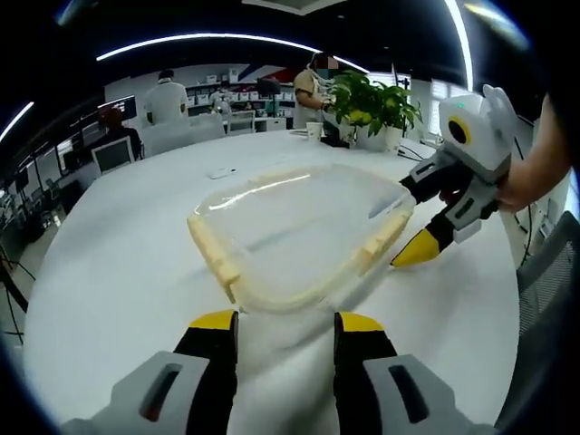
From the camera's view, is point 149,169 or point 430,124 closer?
point 149,169

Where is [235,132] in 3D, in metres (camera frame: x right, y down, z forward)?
(-0.804, -1.421, 2.651)

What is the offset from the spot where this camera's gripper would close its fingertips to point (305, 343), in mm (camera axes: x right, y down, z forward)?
(16, 32, -9)

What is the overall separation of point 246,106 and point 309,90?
404.7 cm

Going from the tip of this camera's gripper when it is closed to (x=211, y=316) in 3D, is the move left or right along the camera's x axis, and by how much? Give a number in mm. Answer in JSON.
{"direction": "left", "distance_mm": 40}

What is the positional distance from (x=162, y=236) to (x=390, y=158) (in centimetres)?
69.9

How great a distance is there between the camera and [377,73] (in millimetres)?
4073

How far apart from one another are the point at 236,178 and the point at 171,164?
0.32 m

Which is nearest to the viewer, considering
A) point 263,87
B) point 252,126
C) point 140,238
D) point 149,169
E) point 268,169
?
point 140,238

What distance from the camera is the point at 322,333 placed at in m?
0.12

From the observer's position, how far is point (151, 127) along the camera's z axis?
68.6cm

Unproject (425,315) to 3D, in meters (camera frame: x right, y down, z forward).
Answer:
(0.122, 0.080, 0.122)

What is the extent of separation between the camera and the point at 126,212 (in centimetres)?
26.7

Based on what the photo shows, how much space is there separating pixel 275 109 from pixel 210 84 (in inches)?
90.05

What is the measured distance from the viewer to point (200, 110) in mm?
4033

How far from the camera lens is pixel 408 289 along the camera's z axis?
14.8 cm

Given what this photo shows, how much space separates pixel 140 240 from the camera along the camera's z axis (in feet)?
0.67

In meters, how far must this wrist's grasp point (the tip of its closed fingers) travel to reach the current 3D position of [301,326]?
0.03

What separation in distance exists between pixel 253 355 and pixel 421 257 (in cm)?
15.7

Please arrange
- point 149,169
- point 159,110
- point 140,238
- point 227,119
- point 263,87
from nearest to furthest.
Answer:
point 140,238, point 149,169, point 159,110, point 227,119, point 263,87

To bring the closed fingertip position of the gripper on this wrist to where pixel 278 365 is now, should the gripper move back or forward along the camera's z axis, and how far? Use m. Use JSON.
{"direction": "back", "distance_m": 0.023}

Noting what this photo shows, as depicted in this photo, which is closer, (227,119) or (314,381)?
(314,381)

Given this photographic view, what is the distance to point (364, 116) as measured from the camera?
0.55m

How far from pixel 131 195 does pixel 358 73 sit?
0.87 meters

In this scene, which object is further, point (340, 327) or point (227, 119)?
point (227, 119)

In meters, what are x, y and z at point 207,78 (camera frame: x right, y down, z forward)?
(-2.170, -4.010, 3.781)

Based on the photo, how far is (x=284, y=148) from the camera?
616 mm
